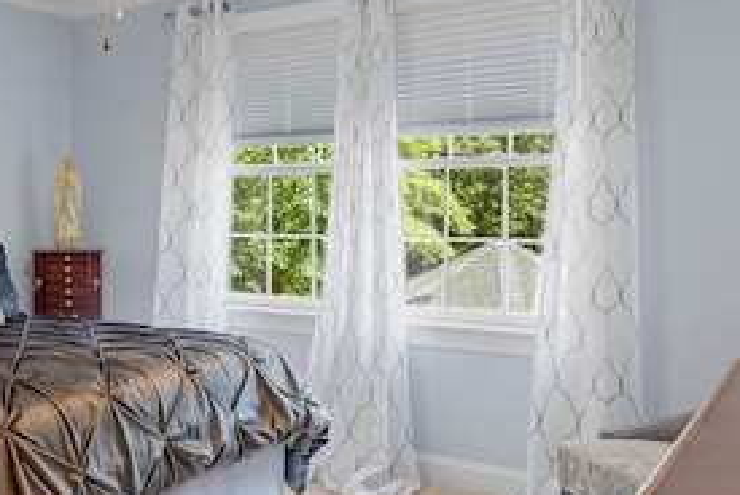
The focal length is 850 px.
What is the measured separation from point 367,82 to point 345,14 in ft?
1.17

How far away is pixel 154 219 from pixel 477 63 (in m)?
2.00

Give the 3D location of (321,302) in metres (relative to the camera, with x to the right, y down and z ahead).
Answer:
(-0.26, 0.27, 4.28)

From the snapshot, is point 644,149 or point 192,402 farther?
point 644,149

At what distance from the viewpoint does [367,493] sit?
388cm

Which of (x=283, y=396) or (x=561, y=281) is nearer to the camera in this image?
(x=283, y=396)

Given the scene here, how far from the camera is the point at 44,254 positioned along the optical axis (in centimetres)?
470

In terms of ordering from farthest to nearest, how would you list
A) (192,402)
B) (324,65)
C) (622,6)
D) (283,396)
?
(324,65) → (622,6) → (283,396) → (192,402)

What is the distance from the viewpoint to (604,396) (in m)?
3.63

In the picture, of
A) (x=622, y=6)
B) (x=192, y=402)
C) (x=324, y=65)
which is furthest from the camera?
(x=324, y=65)

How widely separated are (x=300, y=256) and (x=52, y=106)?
6.10ft

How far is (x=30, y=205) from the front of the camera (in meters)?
4.85

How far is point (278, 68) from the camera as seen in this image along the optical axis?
4.49 meters

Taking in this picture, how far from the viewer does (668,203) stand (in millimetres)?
3696

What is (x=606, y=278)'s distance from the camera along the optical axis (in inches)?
144

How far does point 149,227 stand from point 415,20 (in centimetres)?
190

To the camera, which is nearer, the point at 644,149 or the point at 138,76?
the point at 644,149

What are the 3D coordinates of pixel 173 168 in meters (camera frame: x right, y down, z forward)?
(-1.08, -0.44, 4.57)

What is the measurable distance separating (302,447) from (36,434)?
140 centimetres

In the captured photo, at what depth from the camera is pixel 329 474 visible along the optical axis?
4.02 meters

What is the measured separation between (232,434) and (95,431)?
0.67m

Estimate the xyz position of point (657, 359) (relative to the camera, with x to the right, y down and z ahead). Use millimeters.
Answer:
(1098, 444, 3723)

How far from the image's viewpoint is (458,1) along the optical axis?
4031 millimetres
